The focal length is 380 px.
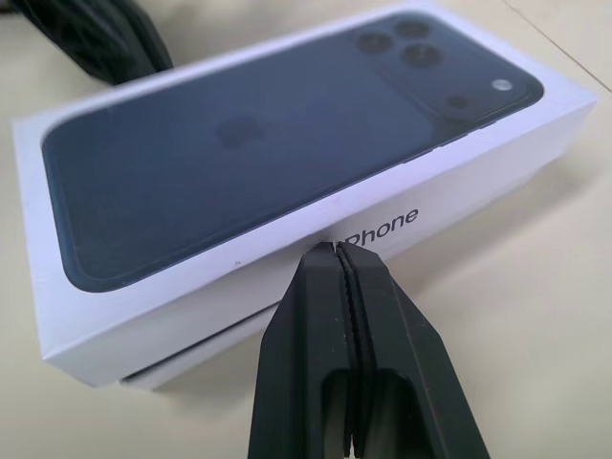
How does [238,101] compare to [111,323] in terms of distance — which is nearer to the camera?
[111,323]

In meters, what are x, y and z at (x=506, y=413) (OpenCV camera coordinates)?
(0.066, 0.059, 0.119)

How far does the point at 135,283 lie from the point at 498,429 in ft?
0.382

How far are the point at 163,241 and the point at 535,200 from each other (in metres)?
0.145

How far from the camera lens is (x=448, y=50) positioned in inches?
5.45

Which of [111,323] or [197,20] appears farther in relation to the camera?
[197,20]

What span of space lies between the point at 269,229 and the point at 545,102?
3.84 inches

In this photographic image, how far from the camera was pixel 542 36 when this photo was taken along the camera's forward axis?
0.206 m

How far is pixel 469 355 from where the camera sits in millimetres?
128

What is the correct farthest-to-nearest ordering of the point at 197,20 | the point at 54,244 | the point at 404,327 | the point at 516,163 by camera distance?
1. the point at 197,20
2. the point at 516,163
3. the point at 54,244
4. the point at 404,327

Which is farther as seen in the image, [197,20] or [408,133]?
[197,20]

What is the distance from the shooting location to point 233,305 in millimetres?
98

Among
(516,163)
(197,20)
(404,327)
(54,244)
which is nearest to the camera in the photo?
(404,327)

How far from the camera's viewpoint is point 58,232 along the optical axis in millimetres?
94

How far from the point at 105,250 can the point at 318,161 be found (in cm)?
5.9

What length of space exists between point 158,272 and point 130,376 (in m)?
0.037

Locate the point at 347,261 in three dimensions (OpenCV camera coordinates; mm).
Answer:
(10, 7, 83)

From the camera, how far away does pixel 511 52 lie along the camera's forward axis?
0.136 metres

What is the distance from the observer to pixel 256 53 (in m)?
0.142

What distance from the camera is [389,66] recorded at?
13.4cm

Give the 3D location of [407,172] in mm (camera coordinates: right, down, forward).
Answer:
(29, -15, 101)

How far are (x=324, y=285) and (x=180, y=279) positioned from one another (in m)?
0.034

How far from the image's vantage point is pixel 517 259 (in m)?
0.143
